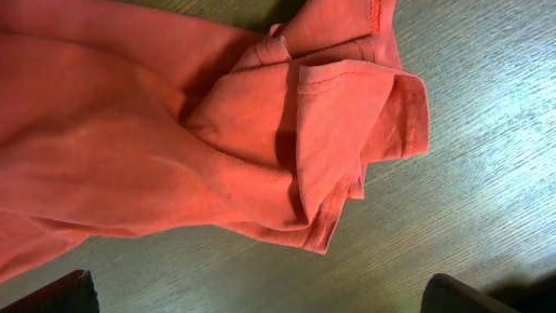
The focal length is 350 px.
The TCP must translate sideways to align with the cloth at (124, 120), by 8 centimetres left.
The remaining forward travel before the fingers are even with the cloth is 14 centimetres.
